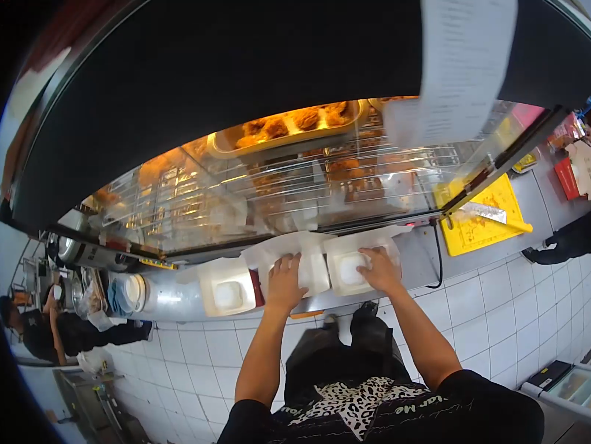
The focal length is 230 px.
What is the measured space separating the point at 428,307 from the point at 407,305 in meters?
1.120

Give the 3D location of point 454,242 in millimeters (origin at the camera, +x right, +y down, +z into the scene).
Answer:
(468, 62, 554)

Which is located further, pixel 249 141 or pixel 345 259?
pixel 345 259

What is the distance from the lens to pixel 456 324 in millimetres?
1140

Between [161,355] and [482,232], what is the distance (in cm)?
261.7

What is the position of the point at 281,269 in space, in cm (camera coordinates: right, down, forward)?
(-3.8, 11.9, 56.6)

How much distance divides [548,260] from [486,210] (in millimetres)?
1589

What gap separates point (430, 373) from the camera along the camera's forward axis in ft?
1.043

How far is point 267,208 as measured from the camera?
598 mm

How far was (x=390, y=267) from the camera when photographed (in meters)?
0.491

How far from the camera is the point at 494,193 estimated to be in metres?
0.550

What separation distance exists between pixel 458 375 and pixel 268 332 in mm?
377

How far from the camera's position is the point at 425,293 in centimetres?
126.9

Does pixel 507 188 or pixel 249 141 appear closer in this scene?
pixel 249 141

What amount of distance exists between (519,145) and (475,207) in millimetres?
447

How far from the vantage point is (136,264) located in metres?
0.827

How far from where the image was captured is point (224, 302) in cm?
64.8

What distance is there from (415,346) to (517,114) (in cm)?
46.3

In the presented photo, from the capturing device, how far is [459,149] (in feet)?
1.165

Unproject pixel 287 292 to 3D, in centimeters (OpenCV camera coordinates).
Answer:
(-2.1, 16.2, 50.7)
